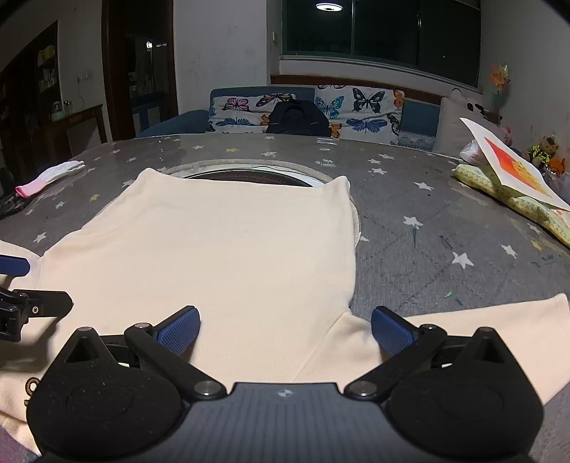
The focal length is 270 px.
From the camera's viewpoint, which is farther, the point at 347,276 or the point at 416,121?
the point at 416,121

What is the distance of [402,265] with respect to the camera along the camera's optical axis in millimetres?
194

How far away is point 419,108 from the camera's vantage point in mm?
1481

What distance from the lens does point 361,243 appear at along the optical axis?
0.219 meters

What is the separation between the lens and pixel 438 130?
1471mm

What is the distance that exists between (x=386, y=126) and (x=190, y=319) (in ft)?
5.622

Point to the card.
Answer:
[513,167]

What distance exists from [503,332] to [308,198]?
0.224 meters

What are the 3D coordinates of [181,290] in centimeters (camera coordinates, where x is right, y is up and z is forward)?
(-7.1, -3.0, 17.1)

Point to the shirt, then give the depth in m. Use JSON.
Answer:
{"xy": [228, 256], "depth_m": 0.201}

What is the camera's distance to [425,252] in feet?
0.680

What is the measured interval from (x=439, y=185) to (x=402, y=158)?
114 millimetres

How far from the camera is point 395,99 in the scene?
1.428 metres

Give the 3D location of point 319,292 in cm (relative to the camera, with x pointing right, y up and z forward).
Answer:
(2.2, -3.0, 16.6)

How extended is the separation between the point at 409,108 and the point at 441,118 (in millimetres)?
240

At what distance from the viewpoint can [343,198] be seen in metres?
0.260

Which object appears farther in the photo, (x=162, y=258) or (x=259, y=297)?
(x=162, y=258)

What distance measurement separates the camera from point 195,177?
0.343 m

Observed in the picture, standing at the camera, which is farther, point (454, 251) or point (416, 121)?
point (416, 121)
